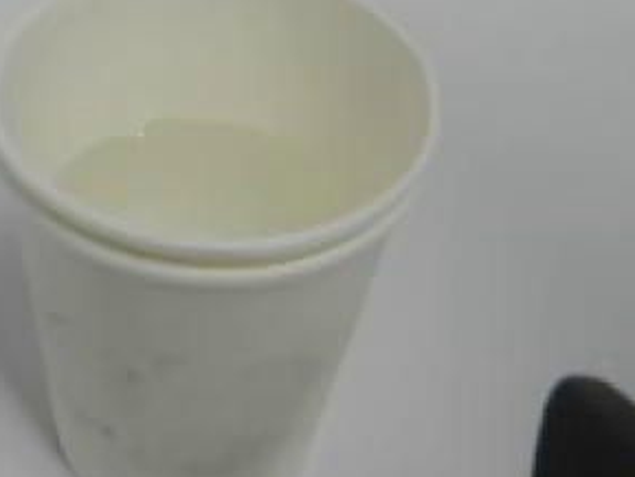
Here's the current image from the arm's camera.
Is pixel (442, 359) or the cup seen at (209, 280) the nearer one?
The cup seen at (209, 280)

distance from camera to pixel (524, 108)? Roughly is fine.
Around 32 cm

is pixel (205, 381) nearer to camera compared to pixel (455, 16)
Yes

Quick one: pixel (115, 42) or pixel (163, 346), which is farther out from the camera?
Pixel (115, 42)

